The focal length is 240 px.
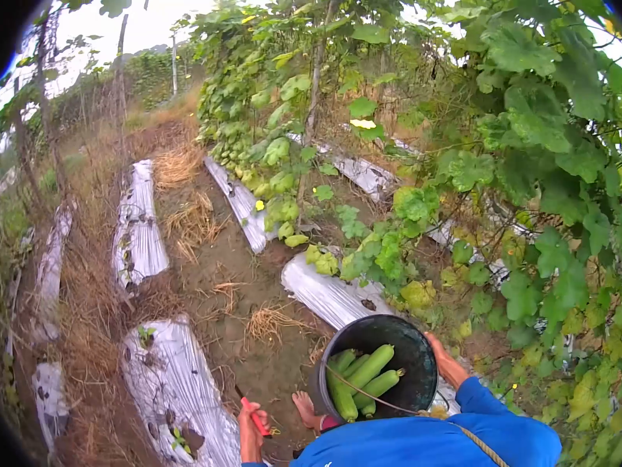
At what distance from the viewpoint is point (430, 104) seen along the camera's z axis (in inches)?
28.40

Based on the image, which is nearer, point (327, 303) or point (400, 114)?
point (400, 114)

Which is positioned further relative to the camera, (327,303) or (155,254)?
(155,254)

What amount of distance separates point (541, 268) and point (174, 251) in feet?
7.942

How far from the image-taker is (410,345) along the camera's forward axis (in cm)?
58.3

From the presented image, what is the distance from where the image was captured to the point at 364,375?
0.622 m

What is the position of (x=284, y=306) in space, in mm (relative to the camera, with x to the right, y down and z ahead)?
(-184, 496, 1566)

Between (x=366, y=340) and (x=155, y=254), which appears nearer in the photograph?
(x=366, y=340)

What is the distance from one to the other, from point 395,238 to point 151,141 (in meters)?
5.188

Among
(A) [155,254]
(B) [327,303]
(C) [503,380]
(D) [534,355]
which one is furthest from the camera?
(A) [155,254]

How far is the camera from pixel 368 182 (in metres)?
2.794

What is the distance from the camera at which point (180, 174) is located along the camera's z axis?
111.32 inches

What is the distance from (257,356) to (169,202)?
77.63 inches

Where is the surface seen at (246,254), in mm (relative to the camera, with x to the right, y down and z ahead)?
(-530, 168, 1918)

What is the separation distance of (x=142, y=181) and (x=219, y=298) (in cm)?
225.9

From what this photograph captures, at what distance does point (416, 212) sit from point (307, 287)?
1061 mm

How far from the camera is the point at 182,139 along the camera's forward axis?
363.8cm

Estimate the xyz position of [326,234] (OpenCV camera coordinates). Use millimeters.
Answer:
(116, 11, 1828)

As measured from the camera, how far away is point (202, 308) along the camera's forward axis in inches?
59.72

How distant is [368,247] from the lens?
106.9cm

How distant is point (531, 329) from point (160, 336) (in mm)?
1993

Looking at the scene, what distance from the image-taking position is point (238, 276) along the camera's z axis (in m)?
1.771

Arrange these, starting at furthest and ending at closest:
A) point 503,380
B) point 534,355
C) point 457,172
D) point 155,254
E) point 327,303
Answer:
point 155,254, point 327,303, point 503,380, point 534,355, point 457,172
